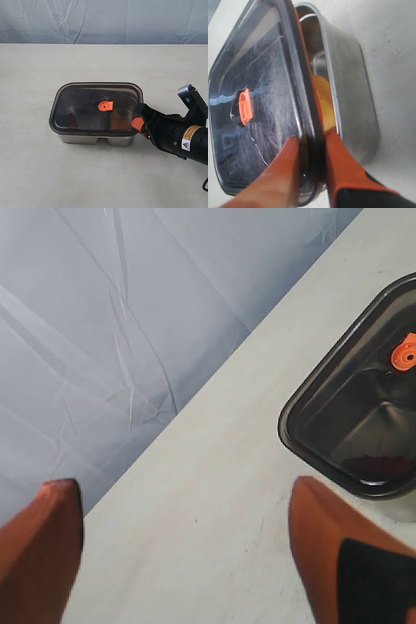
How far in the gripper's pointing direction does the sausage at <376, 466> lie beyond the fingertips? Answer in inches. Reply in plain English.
Measured along the approach axis, the fingertips are short of the sausage at <376, 466> by 9.0 inches.
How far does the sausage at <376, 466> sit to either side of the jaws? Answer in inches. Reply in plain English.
Centering the tool tip on the sausage at <376, 466> calls for a sideways translation of 6.7 inches to the right.
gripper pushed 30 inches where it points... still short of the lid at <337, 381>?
nope
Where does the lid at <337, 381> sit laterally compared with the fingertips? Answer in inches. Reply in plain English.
The arm's lateral step to align the jaws with the lid at <337, 381> is 6.3 inches to the right.
